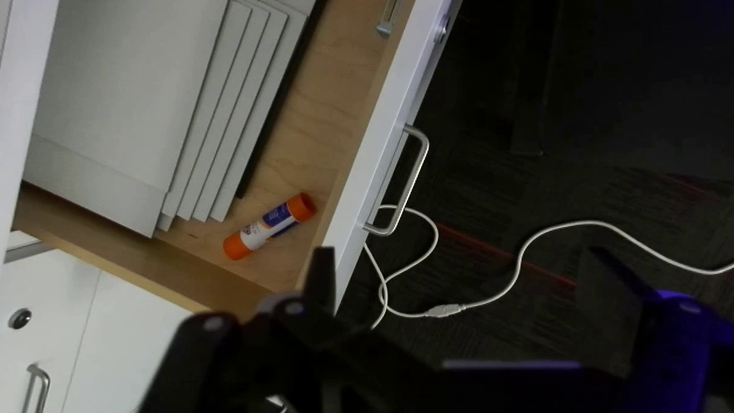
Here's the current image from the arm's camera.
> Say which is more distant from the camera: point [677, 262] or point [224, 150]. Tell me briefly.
Point [677, 262] is more distant.
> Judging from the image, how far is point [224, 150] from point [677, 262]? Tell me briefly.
That's roughly 107.7 cm.
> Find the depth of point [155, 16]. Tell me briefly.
44.9 cm or so.
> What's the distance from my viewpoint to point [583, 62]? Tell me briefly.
Roughly 34.0 cm from the viewpoint.
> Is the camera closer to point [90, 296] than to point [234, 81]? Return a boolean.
false
